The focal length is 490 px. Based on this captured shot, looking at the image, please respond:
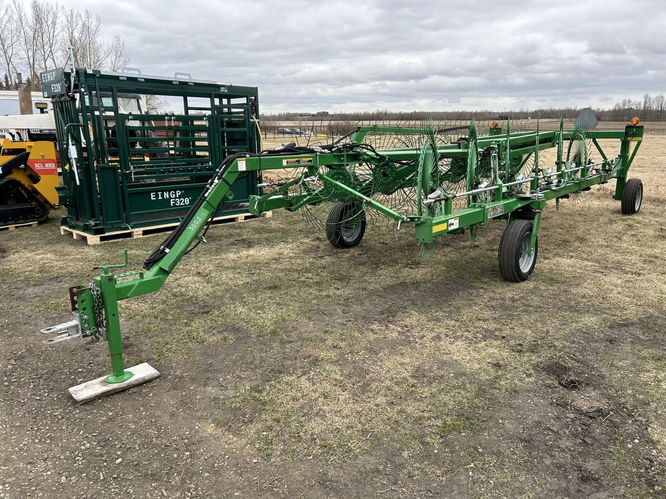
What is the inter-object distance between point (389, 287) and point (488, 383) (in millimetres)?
2122

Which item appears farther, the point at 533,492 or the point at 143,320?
the point at 143,320

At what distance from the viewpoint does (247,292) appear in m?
5.20

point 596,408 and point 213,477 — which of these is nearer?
point 213,477

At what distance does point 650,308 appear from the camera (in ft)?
15.1

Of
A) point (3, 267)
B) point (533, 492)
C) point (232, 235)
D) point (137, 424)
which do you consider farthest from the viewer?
point (232, 235)

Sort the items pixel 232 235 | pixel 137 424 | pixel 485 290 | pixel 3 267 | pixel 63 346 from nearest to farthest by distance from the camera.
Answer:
pixel 137 424, pixel 63 346, pixel 485 290, pixel 3 267, pixel 232 235

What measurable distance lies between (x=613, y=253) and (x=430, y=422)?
15.8 ft

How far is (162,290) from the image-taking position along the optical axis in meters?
5.21

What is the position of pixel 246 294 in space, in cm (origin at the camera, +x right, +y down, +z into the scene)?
(-90, 47, 512)

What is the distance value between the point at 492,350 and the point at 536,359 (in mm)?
324

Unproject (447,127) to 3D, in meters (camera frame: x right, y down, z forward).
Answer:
(1.47, -1.58, 6.33)

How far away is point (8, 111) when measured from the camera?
16125 mm

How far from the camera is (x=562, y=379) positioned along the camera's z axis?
3.40 meters

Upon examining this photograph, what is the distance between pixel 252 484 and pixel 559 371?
90.3 inches

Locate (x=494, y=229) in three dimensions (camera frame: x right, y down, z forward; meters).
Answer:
(2.67, -0.32, 8.12)

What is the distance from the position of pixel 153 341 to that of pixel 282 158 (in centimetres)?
190

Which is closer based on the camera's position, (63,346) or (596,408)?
(596,408)

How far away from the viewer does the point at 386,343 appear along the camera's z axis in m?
3.99

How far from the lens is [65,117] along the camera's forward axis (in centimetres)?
742

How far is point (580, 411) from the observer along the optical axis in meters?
3.04

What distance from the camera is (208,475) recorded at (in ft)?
8.27

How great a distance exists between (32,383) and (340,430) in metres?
2.22
